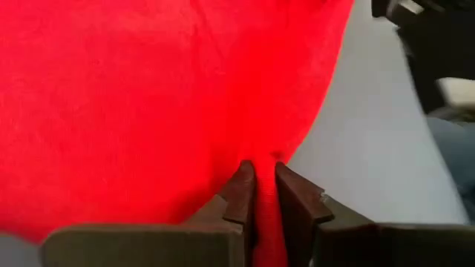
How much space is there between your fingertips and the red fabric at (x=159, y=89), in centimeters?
8.1

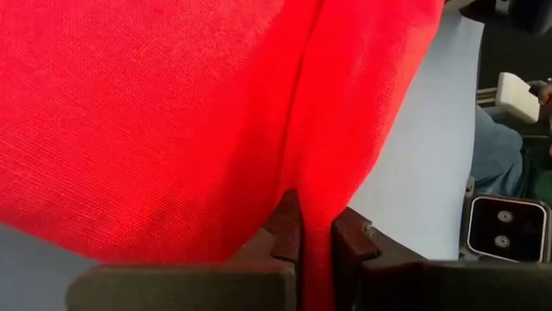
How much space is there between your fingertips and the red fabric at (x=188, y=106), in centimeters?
5.7

